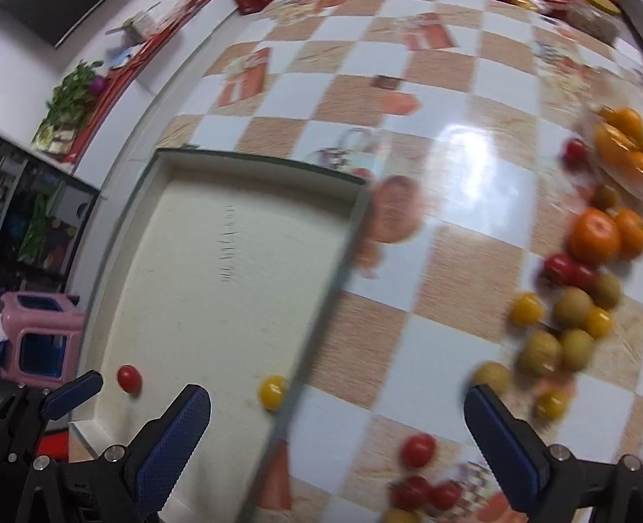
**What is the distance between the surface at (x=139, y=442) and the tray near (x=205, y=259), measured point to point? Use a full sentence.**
In the real scene, the surface at (x=139, y=442) and the tray near (x=205, y=259) are separated by 7.1 inches, point to point.

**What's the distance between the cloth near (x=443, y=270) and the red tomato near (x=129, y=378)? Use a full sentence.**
distance from the cloth near (x=443, y=270) to the red tomato near (x=129, y=378) is roughly 10.0 inches

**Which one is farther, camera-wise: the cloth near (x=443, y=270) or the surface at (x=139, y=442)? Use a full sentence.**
Of the cloth near (x=443, y=270) and the surface at (x=139, y=442), the one farther from the camera is the cloth near (x=443, y=270).

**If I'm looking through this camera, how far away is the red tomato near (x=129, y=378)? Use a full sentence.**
The camera is separated from the red tomato near (x=129, y=378) by 8.0 inches.

